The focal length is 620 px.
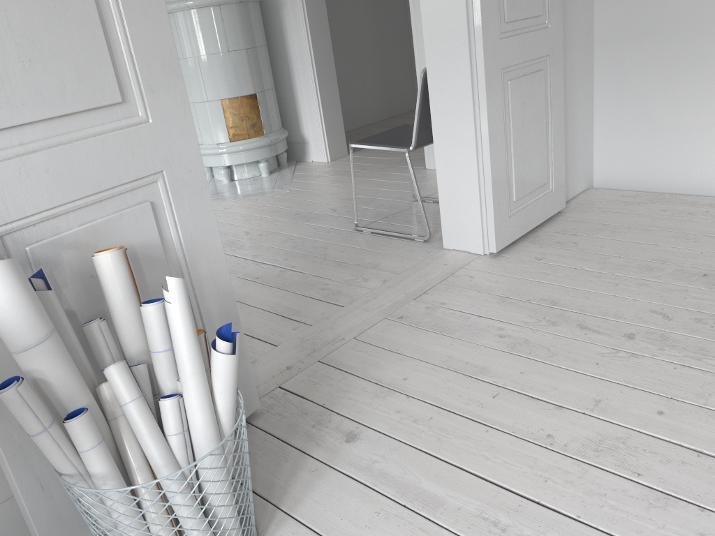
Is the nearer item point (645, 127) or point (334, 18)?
point (645, 127)

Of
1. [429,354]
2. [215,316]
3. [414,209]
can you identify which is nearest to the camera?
[215,316]

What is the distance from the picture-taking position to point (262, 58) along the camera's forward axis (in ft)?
15.2

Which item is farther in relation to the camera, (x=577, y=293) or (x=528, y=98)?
(x=528, y=98)

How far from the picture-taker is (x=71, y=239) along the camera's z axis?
129 cm

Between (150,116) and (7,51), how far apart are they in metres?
0.33

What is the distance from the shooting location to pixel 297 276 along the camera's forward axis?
9.24ft

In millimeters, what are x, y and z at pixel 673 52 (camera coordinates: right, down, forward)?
(1506, -1017, 2952)

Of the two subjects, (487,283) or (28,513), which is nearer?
(28,513)

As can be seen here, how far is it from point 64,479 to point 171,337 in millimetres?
327

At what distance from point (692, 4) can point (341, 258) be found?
199 cm

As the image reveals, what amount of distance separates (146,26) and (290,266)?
1.64m

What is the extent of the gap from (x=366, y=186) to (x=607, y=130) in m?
1.53

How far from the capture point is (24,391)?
107 centimetres

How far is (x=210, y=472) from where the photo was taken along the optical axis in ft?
4.15

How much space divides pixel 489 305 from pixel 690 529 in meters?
1.12

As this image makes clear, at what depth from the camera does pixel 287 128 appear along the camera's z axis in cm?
518

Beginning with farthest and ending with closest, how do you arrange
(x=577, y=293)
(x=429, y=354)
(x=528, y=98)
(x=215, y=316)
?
(x=528, y=98) → (x=577, y=293) → (x=429, y=354) → (x=215, y=316)

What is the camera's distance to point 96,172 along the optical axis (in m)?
1.32

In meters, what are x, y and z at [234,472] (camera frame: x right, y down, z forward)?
(-0.32, 0.54, 1.61)

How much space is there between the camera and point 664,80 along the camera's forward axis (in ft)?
9.91

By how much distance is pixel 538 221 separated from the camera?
114 inches

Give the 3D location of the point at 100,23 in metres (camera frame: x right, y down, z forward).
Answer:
(-0.54, -0.51, 1.29)
